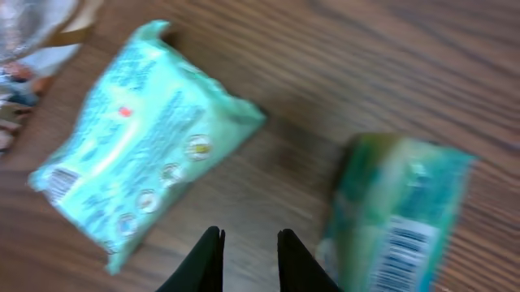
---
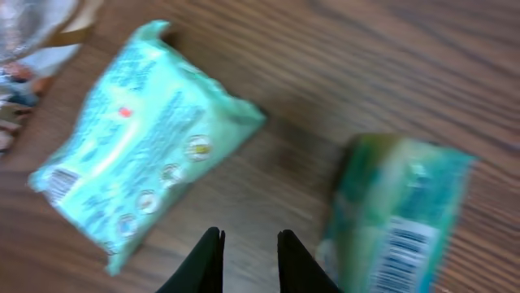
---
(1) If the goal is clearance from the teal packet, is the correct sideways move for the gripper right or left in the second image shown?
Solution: right
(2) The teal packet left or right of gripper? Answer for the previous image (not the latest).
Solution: left
